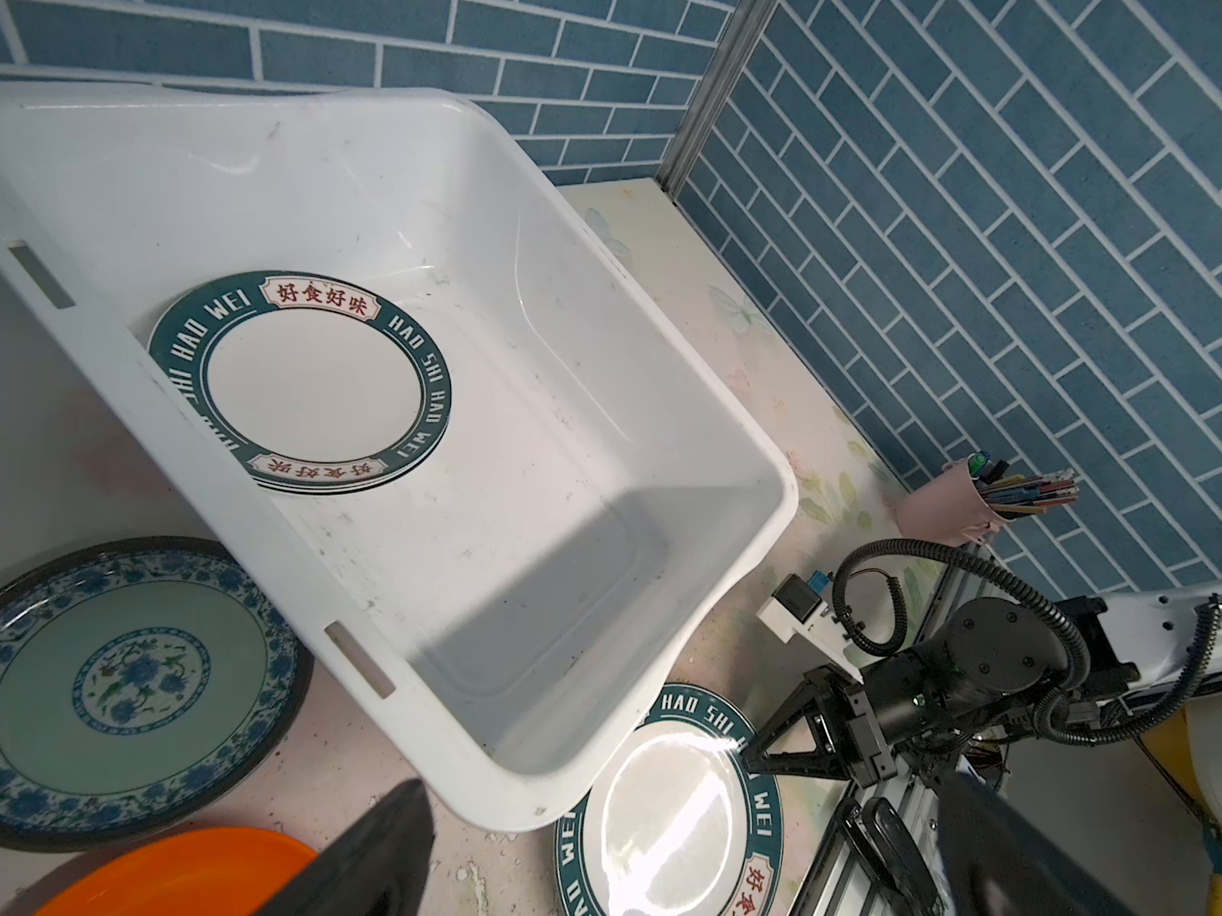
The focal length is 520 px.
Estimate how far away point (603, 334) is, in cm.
45.3
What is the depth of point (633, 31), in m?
0.599
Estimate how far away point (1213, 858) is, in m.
0.699
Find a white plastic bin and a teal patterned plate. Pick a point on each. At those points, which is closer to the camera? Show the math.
White plastic bin: pixel (572, 441), depth ≈ 50.0 cm
Teal patterned plate: pixel (113, 680), depth ≈ 28.2 cm
Depths: 28.2 < 50.0
Closer to the camera: teal patterned plate
